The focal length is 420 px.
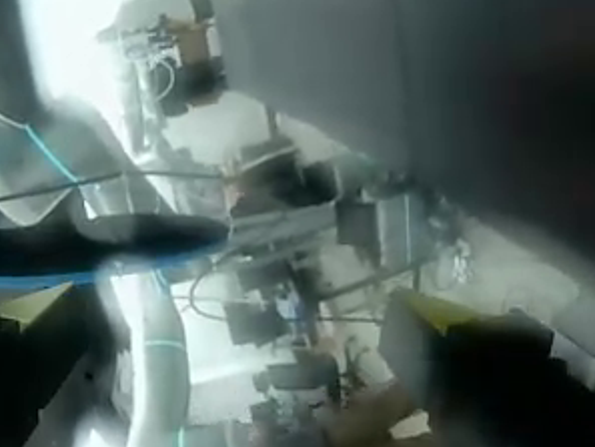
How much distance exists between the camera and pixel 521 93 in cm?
40.3

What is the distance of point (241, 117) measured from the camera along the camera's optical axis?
458.5cm

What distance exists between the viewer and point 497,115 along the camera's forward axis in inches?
17.90

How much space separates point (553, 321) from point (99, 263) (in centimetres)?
121.0

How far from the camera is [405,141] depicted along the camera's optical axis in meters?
0.706

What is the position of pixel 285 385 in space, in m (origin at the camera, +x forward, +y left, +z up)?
(3.947, 0.077, -1.601)

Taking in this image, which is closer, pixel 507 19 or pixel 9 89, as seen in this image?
pixel 507 19

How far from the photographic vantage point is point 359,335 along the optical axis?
3920 millimetres

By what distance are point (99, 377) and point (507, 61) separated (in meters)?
5.476

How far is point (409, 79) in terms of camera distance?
2.037ft

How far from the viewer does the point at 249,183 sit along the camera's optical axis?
169.78 inches

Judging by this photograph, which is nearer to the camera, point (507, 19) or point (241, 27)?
point (507, 19)

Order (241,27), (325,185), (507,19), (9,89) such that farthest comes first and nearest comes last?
(9,89) → (325,185) → (241,27) → (507,19)

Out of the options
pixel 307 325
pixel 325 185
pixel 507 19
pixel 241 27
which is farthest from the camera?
pixel 325 185

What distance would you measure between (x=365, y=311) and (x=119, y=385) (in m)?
3.072

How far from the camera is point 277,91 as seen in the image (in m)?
1.485

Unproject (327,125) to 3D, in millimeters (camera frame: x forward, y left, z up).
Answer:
(1083, -80, 253)

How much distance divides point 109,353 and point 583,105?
5.462 meters

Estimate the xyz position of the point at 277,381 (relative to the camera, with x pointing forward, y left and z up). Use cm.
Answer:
(395.1, 15.5, -156.0)

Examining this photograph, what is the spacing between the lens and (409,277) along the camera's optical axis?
254.9 centimetres

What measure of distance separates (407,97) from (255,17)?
104.9cm

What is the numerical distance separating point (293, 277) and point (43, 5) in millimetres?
3934

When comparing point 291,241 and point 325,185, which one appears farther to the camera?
point 325,185
